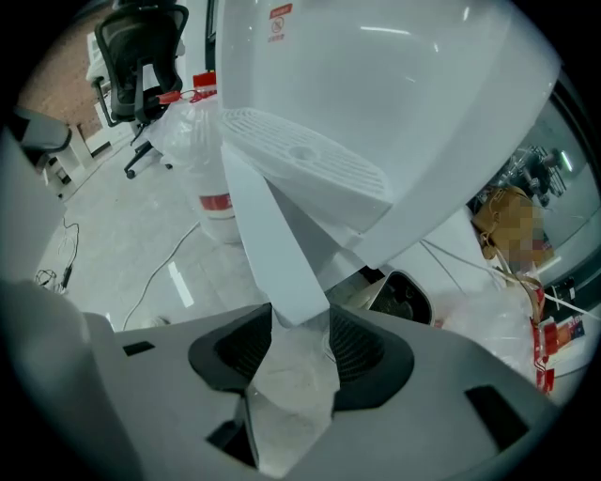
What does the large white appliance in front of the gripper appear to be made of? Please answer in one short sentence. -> It appears to be made of smooth, glossy plastic.
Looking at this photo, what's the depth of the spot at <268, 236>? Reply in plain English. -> The depth at the spot at <268, 236> is 0.120 m.
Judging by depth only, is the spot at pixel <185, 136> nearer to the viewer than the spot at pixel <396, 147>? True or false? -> false
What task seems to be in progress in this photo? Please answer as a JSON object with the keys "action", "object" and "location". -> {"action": "holding or moving", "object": "long, flat white piece", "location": "in front of a white water dispenser"}
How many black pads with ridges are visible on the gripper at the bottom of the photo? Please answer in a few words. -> Two black pads.
